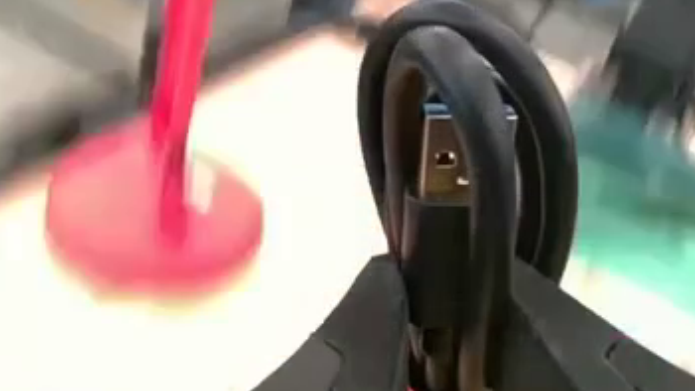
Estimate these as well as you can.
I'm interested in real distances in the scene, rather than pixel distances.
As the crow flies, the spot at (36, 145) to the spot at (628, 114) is 55.4cm.
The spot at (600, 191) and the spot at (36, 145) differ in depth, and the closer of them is the spot at (36, 145).
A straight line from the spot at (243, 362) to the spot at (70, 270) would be 13.0cm long.
